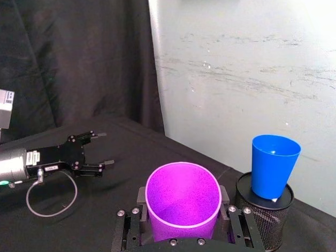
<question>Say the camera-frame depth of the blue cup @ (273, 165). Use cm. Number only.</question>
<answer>27.9</answer>
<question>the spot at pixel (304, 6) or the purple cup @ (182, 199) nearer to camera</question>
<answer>purple cup @ (182, 199)</answer>
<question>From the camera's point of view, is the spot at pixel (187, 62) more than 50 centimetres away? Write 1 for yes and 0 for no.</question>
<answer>1</answer>
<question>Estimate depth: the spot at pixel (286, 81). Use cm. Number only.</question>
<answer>62.6</answer>
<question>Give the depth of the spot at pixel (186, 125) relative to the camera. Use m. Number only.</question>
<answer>1.036</answer>
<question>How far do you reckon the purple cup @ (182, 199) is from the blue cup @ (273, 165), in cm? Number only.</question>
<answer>16.8</answer>
